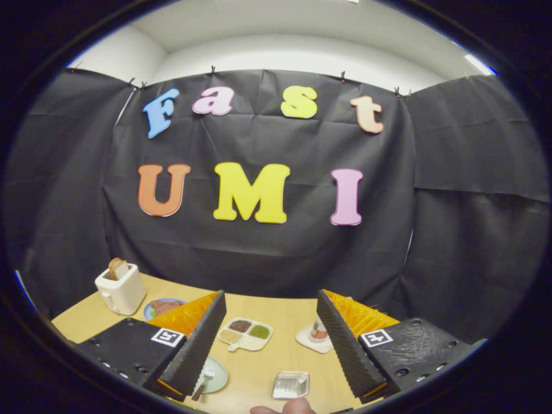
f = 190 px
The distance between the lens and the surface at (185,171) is 81 cm.
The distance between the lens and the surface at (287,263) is 84 cm.
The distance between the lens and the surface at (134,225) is 78 cm.
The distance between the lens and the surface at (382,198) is 84 cm.
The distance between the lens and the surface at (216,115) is 80 cm.
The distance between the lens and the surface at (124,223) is 77 cm.
